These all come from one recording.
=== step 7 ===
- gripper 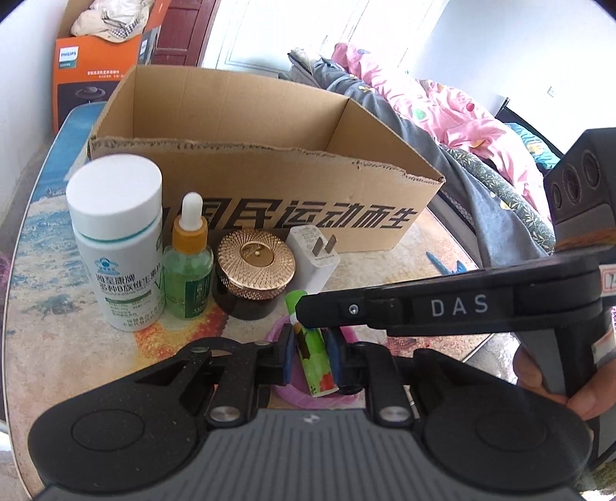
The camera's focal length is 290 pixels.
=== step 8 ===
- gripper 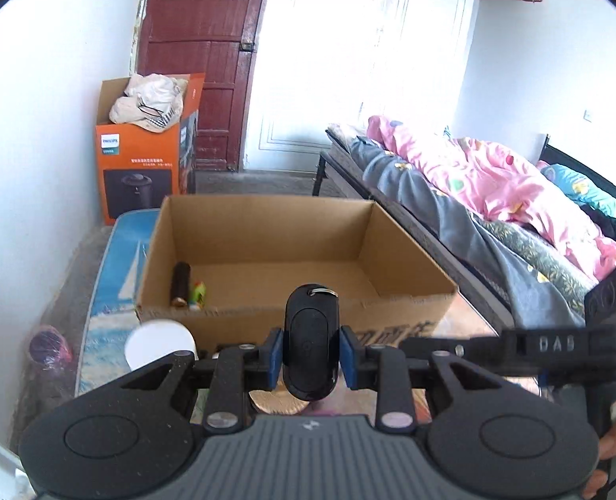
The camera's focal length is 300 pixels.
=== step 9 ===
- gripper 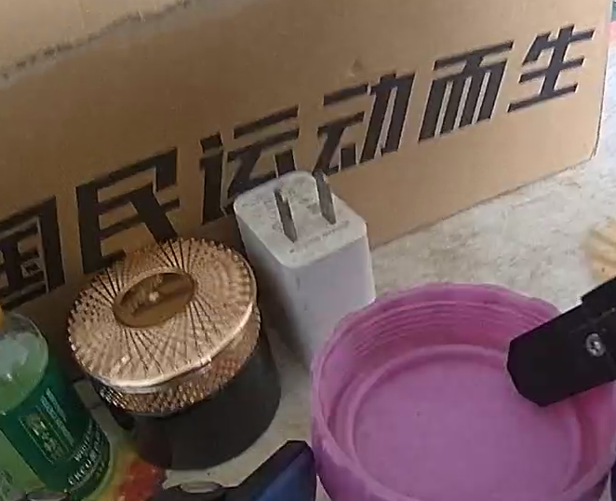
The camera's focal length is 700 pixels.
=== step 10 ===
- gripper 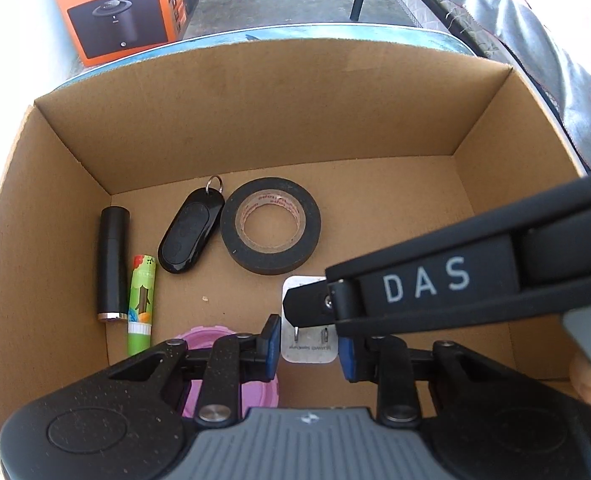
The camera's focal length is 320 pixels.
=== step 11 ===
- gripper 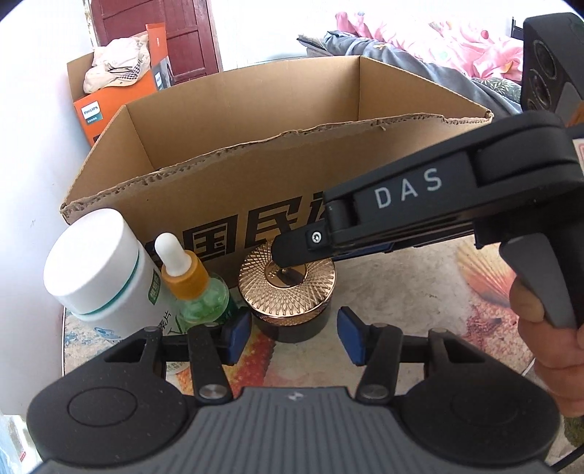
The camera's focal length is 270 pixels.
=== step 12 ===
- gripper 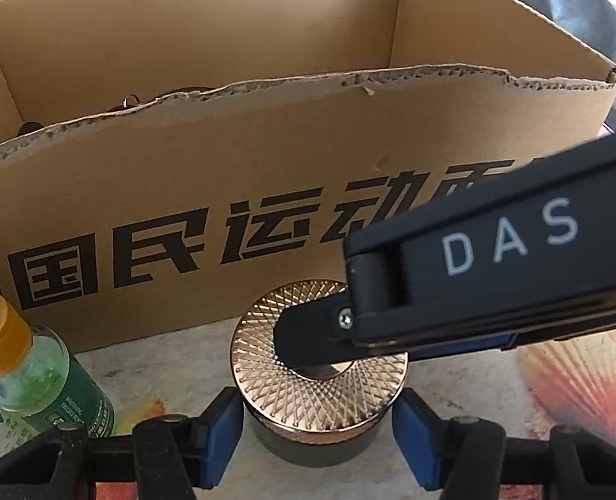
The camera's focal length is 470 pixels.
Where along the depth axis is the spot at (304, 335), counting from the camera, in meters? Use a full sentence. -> Along the camera's viewing axis, the spot at (304, 335) is 0.130 meters out.
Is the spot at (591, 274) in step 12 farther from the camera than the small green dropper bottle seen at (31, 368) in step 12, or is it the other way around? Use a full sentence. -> When the spot at (591, 274) in step 12 and the small green dropper bottle seen at (31, 368) in step 12 are compared by camera distance, the farther is the small green dropper bottle seen at (31, 368) in step 12.
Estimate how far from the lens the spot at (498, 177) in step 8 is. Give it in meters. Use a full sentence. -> From the lens, the spot at (498, 177) in step 8 is about 0.989 meters away.
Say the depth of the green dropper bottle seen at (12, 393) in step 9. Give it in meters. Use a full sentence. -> From the lens, the green dropper bottle seen at (12, 393) in step 9 is about 0.166 meters away.
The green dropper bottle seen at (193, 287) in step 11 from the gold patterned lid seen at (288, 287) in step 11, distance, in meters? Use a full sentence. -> A string stretched from the green dropper bottle seen at (193, 287) in step 11 to the gold patterned lid seen at (288, 287) in step 11 would measure 0.053 meters.
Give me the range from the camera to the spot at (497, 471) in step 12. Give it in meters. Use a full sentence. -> The depth of the spot at (497, 471) in step 12 is 0.075 meters.
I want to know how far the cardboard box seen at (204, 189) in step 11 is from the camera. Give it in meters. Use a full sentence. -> The cardboard box seen at (204, 189) in step 11 appears at a camera distance of 0.131 meters.
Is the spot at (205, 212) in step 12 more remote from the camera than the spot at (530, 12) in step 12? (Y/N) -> N.
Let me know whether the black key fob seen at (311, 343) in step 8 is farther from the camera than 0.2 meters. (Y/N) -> N.
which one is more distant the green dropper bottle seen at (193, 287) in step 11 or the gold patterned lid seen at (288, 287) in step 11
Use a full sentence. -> In terms of distance to the camera, between the green dropper bottle seen at (193, 287) in step 11 and the gold patterned lid seen at (288, 287) in step 11 the larger belongs to the gold patterned lid.
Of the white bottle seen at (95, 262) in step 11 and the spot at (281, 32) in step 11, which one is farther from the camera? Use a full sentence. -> Looking at the spot at (281, 32) in step 11 and the white bottle seen at (95, 262) in step 11, the one further back is the spot at (281, 32) in step 11.
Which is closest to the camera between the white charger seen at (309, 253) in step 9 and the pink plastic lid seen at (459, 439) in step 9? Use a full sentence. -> Between the white charger seen at (309, 253) in step 9 and the pink plastic lid seen at (459, 439) in step 9, the one closer to the camera is the pink plastic lid.
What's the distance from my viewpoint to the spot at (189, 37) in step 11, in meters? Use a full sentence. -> The spot at (189, 37) in step 11 lies at roughly 1.326 meters from the camera.
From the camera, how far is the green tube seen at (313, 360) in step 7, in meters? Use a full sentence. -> Looking through the camera, the green tube seen at (313, 360) in step 7 is about 0.145 meters away.
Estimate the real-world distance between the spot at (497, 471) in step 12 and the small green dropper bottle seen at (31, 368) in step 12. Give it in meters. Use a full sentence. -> The actual distance between the spot at (497, 471) in step 12 and the small green dropper bottle seen at (31, 368) in step 12 is close to 0.126 meters.
